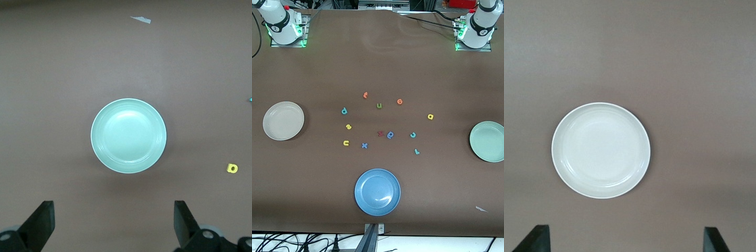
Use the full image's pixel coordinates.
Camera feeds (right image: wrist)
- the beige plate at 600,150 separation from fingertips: 15.4 inches
